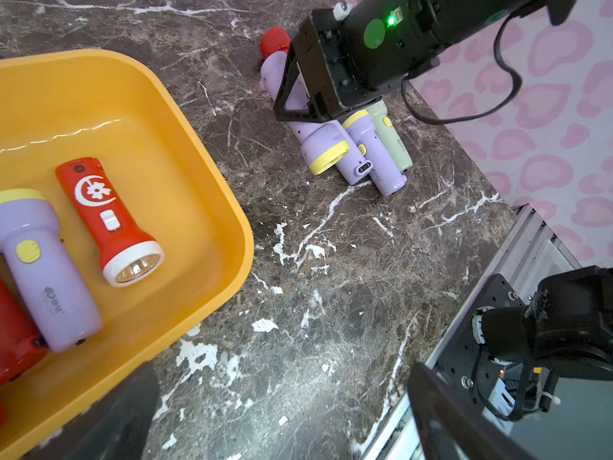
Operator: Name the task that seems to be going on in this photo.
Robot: Sorting flashlights
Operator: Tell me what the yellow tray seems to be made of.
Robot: It seems to be made of smooth plastic.
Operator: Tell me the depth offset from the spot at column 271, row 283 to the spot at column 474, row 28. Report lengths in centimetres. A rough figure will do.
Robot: -13 cm
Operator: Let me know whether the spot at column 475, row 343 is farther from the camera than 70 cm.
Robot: No
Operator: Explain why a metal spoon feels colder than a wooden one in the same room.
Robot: Metal conducts heat away from your hand faster than wood does.
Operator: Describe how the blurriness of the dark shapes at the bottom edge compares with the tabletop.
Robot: The dark shapes at the bottom edge are blurry, while the tabletop looks fairly sharp.
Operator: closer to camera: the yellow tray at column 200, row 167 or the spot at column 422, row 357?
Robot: The yellow tray at column 200, row 167
